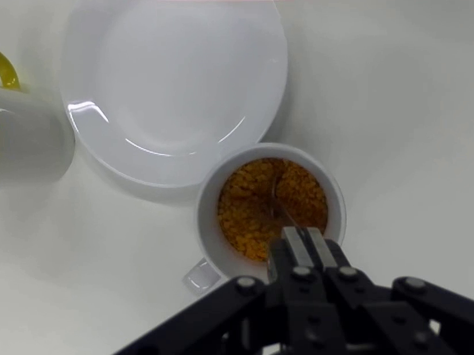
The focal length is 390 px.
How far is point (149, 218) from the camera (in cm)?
34.3
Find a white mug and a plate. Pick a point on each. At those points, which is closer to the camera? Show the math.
White mug: pixel (27, 141), depth: about 28.7 cm
Plate: pixel (178, 75), depth: about 32.6 cm
Compare the depths: 28.7 < 32.6
Answer: white mug
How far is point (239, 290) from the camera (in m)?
0.114
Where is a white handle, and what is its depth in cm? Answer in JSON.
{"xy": [202, 278], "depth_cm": 33.8}
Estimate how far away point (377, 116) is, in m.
0.304
